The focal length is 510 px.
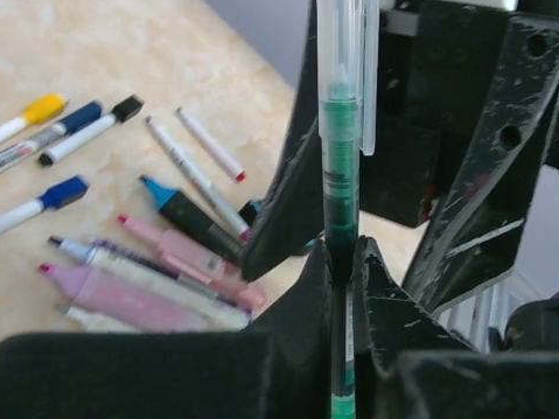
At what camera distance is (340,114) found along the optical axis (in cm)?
12.0

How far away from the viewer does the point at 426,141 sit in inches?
8.11

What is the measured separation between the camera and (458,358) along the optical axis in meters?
0.033

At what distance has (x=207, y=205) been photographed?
420 mm

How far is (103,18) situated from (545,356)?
1.718 ft

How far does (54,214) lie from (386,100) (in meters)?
0.233

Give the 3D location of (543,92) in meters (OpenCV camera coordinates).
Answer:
(0.090, -0.040, 0.159)

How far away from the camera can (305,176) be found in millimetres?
198

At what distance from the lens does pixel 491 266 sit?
0.198 meters

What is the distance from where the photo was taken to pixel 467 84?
0.618 feet

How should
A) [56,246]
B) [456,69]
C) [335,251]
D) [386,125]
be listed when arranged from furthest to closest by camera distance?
[56,246], [386,125], [456,69], [335,251]

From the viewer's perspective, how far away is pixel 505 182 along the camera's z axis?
183 mm

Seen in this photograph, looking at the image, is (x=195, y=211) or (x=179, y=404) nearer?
(x=179, y=404)

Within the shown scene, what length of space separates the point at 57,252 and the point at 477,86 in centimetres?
26.3

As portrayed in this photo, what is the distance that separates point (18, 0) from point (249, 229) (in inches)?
10.55

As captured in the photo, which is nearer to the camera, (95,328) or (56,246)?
(95,328)

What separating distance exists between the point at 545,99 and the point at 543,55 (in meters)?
0.015

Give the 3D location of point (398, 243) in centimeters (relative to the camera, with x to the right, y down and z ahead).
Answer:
(13.2, 3.7, 54.6)

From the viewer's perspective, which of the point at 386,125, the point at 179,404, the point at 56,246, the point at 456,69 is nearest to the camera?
the point at 179,404

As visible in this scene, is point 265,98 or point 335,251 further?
point 265,98

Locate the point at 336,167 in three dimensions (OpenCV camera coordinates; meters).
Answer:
(0.015, -0.011, 0.127)

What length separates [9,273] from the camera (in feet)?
0.996

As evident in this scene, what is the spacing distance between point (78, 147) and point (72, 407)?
37.0cm
